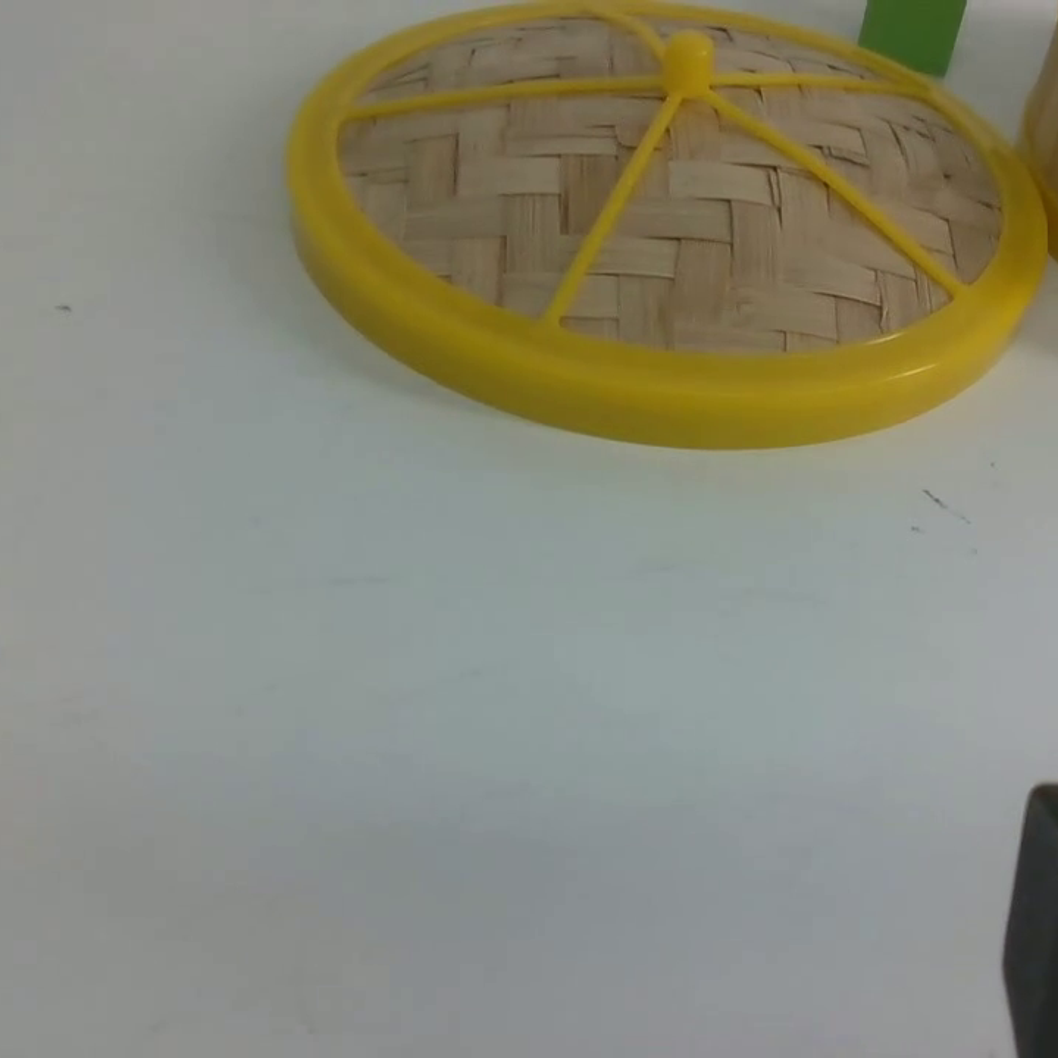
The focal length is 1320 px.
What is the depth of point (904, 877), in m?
0.25
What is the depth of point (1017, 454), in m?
0.34
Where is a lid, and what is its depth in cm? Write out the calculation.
Pixel: (669, 222)
Edge pixels: (290, 171), (1038, 277)
Size in the image = √((1038 - 290)² + (277 - 171)²) = 755 px
True size ≈ 20.8 cm
Depth = focal length · true size / size in the image = 1320 · 20.8 / 755 = 36.4 cm
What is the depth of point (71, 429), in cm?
31.1
